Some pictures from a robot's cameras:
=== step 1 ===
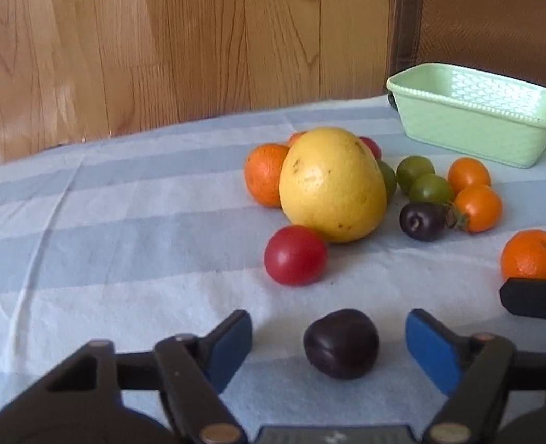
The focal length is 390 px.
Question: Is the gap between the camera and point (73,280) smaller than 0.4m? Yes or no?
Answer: yes

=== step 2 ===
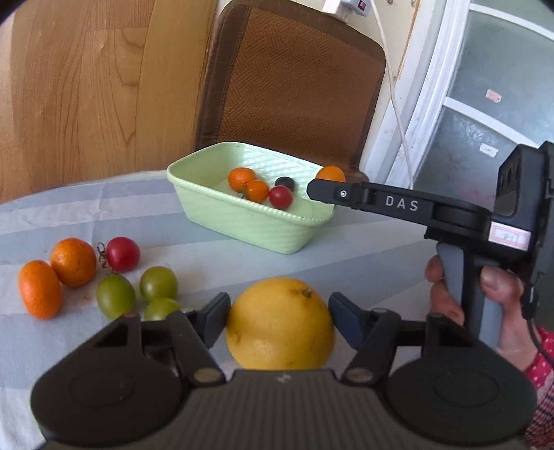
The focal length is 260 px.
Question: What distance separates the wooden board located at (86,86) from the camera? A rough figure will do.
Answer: about 0.22m

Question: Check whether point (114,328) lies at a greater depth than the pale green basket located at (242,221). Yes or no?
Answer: no

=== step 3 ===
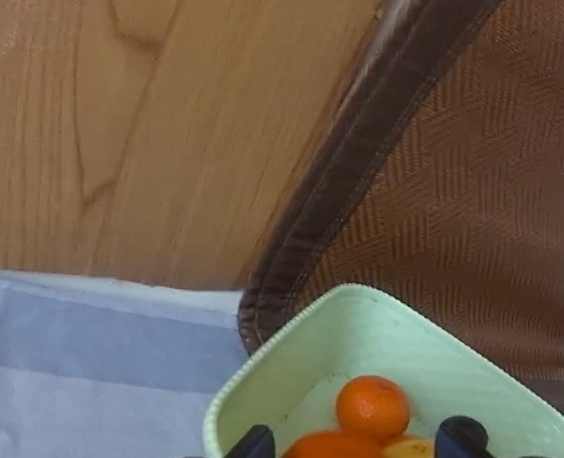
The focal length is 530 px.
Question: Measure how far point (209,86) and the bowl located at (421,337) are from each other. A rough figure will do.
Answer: about 0.17m

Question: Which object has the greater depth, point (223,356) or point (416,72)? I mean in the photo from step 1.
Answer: point (416,72)

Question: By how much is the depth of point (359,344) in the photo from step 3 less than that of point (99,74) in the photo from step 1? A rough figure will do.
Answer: 0.13m

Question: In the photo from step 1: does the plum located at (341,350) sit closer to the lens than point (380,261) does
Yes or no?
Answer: yes

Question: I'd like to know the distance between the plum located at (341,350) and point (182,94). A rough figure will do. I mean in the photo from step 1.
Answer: about 0.39m

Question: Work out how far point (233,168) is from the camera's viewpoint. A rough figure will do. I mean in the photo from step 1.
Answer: about 0.31m

